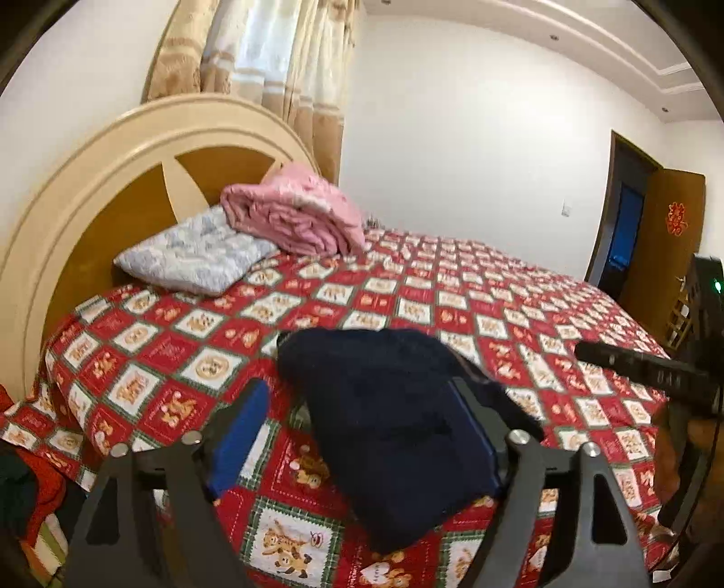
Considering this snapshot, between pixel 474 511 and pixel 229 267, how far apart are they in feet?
2.140

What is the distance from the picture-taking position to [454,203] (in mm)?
2031

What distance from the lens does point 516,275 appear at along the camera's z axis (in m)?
1.090

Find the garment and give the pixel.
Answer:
(389, 434)

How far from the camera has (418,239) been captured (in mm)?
1379

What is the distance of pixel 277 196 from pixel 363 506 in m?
0.846

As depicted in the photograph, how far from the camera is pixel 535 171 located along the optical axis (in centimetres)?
176.8

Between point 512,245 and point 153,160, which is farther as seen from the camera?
point 512,245

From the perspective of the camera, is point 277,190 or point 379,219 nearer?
point 277,190

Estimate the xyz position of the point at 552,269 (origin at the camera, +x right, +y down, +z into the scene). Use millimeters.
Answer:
(1833, -364, 2056)

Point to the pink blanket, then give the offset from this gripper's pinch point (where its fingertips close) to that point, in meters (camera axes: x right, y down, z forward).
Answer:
(294, 213), offset (-0.187, -0.337, 0.697)

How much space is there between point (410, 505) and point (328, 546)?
0.091m

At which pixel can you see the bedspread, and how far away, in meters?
[150, 353], 0.360 meters

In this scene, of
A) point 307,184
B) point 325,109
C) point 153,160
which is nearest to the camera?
point 153,160

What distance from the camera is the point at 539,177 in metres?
1.784

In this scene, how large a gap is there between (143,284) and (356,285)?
1.780ft

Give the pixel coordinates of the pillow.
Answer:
(195, 258)

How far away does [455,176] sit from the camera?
1941mm

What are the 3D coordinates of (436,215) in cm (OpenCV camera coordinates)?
(67.7, -76.4, 209.8)

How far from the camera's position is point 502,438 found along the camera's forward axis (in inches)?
2.92

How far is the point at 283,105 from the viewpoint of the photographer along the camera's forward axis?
3.296 feet
